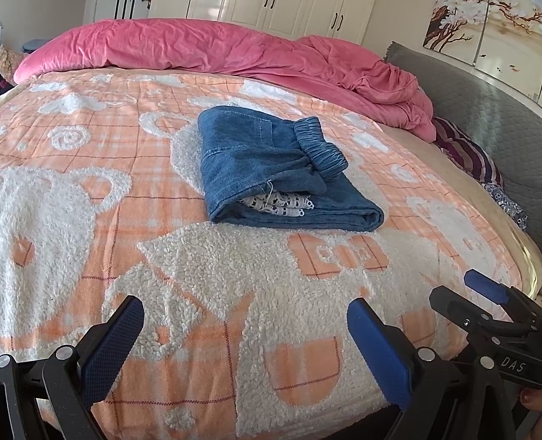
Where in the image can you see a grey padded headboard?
(496, 115)

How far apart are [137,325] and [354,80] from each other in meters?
1.011

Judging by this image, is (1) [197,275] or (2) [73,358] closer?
(2) [73,358]

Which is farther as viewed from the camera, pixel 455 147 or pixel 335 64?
pixel 455 147

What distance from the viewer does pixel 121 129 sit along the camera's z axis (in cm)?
28.2

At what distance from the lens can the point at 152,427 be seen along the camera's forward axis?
96 millimetres

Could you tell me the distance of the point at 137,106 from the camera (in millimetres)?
359

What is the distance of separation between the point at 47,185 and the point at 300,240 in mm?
246

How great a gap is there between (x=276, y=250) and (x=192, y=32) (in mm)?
835

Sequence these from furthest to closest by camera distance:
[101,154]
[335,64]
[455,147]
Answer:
[455,147], [335,64], [101,154]

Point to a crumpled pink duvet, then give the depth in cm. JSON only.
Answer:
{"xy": [206, 49], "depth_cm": 68.7}

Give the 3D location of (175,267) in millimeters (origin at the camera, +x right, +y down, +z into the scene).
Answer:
(-64, 32, 159)

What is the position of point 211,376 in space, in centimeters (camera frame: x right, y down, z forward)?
(-3.3, 9.2, 12.5)

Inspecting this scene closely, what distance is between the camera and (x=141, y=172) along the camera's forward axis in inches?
8.88

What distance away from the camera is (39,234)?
0.437ft

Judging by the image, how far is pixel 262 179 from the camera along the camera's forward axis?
0.610ft

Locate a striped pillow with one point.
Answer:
[466,151]

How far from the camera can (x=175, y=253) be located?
0.550 feet

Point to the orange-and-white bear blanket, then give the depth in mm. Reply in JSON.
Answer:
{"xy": [41, 214], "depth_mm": 145}

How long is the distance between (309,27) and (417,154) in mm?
2435

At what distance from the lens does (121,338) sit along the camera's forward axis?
7.8cm
